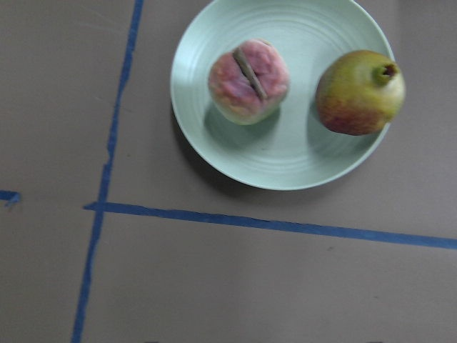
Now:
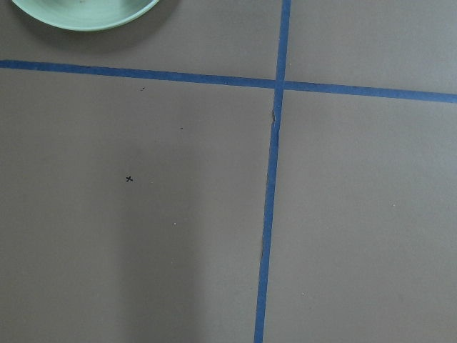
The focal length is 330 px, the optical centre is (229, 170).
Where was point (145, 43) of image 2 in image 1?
[331, 196]
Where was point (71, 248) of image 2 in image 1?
out of view
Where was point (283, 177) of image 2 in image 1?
out of view
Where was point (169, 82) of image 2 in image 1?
[360, 241]
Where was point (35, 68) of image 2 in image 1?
[206, 220]
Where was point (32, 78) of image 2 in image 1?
[202, 232]
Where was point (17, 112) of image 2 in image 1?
[184, 271]
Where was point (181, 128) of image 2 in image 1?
[376, 296]
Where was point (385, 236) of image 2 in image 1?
out of view
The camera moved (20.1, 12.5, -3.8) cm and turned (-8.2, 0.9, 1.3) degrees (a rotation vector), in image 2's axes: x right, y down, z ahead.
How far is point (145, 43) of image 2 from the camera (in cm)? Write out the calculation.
Same point in image 1: (331, 196)
Lens distortion: small
Corrected for the turn = (331, 196) rotated by (8.2, -0.9, -1.3) degrees = (325, 146)
Shift in x = 325 - 145 = 180 px
Pixels from centre = 325 - 229 = 96 px
Depth = (focal length × move right - pixels from centre × move ahead) / shift = (330 × 20.1 - 96 × (-3.8)) / 180 = (6633 - (-364.8)) / 180 = 6997.8 / 180 = 38.9 cm
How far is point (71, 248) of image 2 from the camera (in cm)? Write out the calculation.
Same point in image 1: out of view, so can't triangulate
Depth by eye ≈ 38.9 cm
